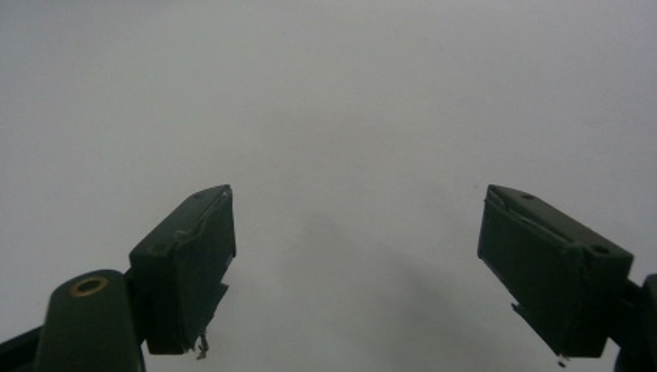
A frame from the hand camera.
Query: Which one is deeper in the image, the surface at column 580, row 327 or the surface at column 581, row 144?
Result: the surface at column 581, row 144
Query: How far does the camera sit from the surface at column 395, row 160? Report lengths in centimeters.
Result: ~15.1 centimeters
Query: Report the point-to-point distance between the surface at column 581, row 144 and the surface at column 408, row 56. Report lengths in centimeters.
Result: ~9.7 centimeters
Query: In this image, is the surface at column 296, row 222 over 30 centimeters away from the camera?
Result: nope
Query: distance camera the surface at column 408, row 56
Report lengths in centimeters.
Result: ~18.8 centimeters
Query: Give me the depth of the surface at column 468, row 106. Report lengths in centimeters.
Result: ~17.0 centimeters
